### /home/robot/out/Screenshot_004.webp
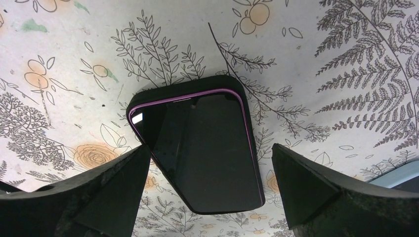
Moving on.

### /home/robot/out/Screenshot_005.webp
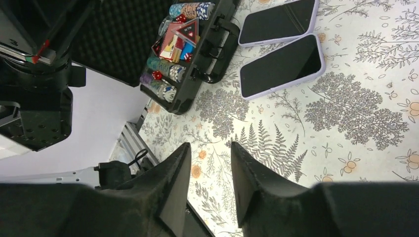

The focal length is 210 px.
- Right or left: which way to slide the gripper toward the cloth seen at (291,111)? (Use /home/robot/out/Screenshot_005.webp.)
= right
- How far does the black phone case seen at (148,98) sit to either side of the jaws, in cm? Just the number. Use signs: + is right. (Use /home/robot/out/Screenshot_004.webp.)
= -3.7
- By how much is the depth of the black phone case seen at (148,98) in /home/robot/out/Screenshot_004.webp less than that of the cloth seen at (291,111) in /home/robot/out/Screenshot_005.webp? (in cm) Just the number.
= 21.7
